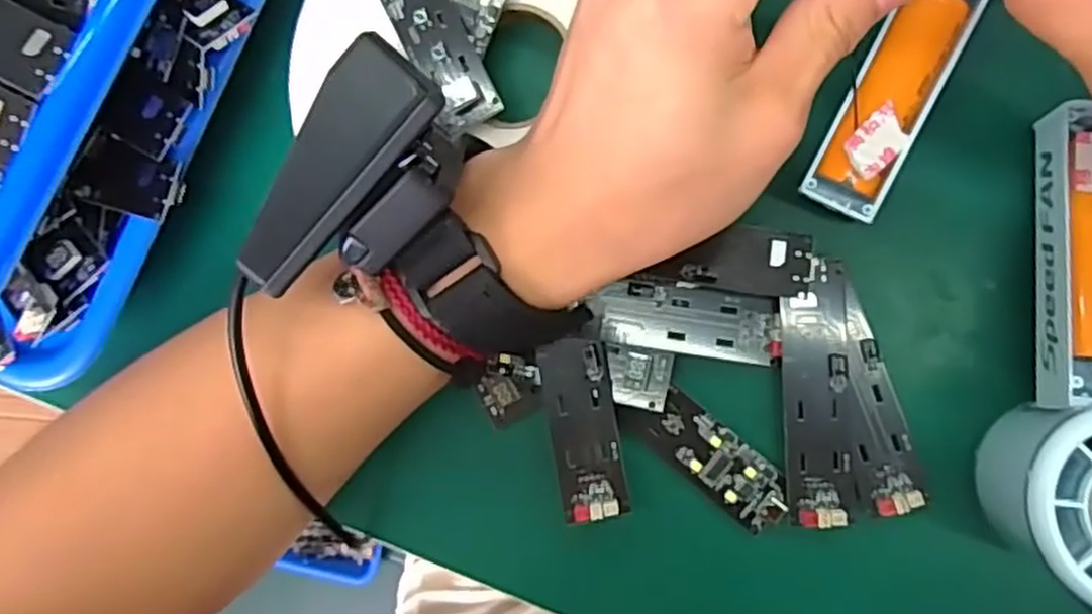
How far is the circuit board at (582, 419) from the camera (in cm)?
26.4
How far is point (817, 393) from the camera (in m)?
0.264
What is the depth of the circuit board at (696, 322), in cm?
27.1
